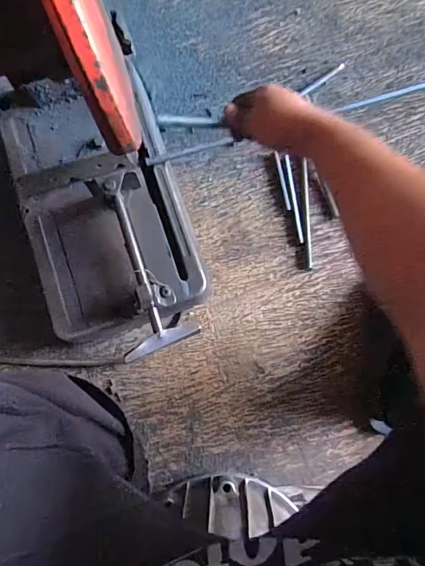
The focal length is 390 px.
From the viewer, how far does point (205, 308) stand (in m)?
0.689

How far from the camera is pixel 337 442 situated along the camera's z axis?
2.157ft

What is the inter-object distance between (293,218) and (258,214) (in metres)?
0.063

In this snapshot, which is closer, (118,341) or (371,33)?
(118,341)

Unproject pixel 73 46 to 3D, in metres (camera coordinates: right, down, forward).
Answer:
(-0.095, -0.161, 0.269)

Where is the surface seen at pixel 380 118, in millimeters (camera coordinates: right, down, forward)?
(313, -306, 735)

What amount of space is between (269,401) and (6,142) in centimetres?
62.1

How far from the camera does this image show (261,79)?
74.4 centimetres

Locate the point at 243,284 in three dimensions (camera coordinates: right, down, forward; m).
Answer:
(0.054, 0.003, 0.694)

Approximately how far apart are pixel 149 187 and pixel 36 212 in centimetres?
18.7

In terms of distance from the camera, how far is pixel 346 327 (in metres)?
0.674

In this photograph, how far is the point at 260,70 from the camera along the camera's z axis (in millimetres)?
749

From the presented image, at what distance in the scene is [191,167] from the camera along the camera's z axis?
2.372 feet

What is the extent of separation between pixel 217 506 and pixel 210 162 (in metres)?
0.573

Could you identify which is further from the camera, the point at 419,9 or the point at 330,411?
the point at 419,9

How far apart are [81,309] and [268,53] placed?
1.936 ft

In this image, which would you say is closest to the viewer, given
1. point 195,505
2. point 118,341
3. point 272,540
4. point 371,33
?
point 272,540

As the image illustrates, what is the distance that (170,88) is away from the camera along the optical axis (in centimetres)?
74.6

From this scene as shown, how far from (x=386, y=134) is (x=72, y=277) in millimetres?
616

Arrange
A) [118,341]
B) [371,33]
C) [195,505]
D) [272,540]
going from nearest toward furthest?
1. [272,540]
2. [195,505]
3. [118,341]
4. [371,33]

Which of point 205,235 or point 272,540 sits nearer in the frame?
point 272,540

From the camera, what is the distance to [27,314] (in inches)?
27.46

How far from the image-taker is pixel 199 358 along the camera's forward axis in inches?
26.70
